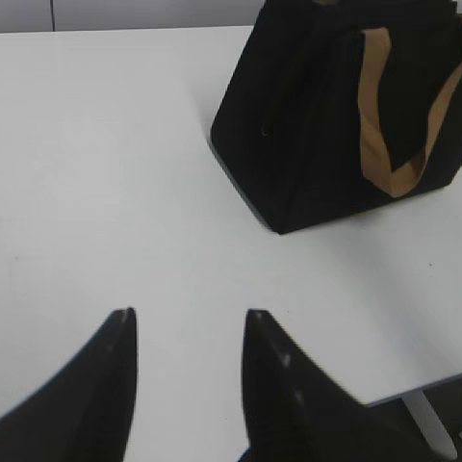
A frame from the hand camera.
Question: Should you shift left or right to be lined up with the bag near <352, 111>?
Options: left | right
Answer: right

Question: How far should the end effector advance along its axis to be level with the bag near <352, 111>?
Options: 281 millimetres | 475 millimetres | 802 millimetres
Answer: 281 millimetres

